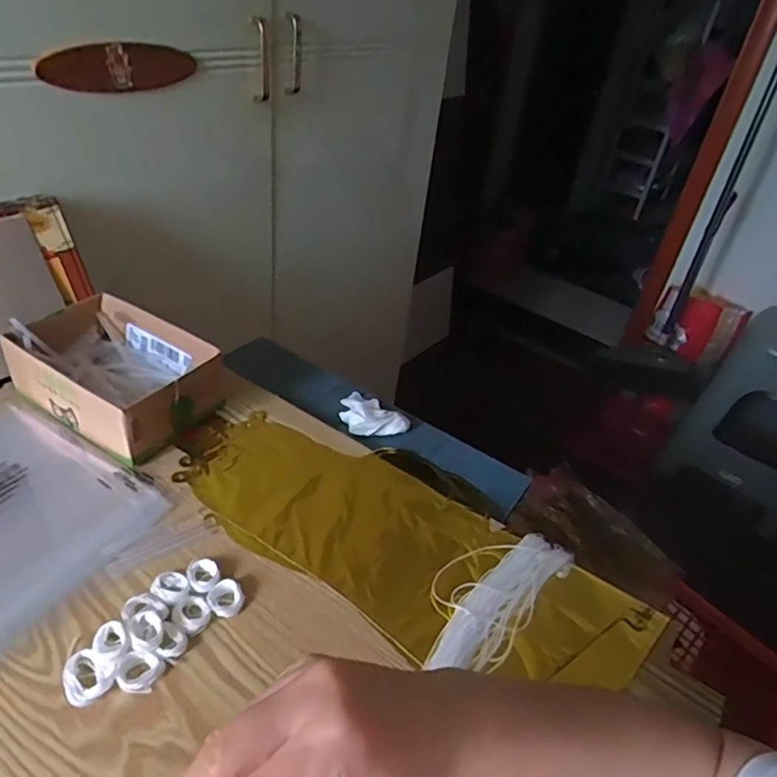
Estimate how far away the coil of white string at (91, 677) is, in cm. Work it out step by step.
Edges: (86, 648), (85, 706)
Physical size: about 3.9 cm
Size in pixels = sqrt((86 - 85)^2 + (706 - 648)^2) = 58 px
Focal length: about 580 px
Depth = focal length * physical size / size in pixels = 580 * 3.9 / 58 = 39.0 cm
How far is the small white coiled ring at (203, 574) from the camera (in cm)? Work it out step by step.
Edges: (203, 558), (203, 594)
Physical size: about 2.8 cm
Size in pixels = 594 - 558 = 36 px
Depth = focal length * physical size / size in pixels = 580 * 2.8 / 36 = 45.1 cm
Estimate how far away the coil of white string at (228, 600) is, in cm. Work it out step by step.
Edges: (226, 578), (226, 618)
Physical size: about 3.1 cm
Size in pixels = 618 - 578 = 40 px
Depth = focal length * physical size / size in pixels = 580 * 3.1 / 40 = 45.0 cm
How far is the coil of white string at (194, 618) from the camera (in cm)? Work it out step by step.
Edges: (179, 626), (205, 600)
Physical size: about 2.7 cm
Size in pixels = sqrt((205 - 179)^2 + (626 - 600)^2) = 37 px
Depth = focal length * physical size / size in pixels = 580 * 2.7 / 37 = 42.3 cm
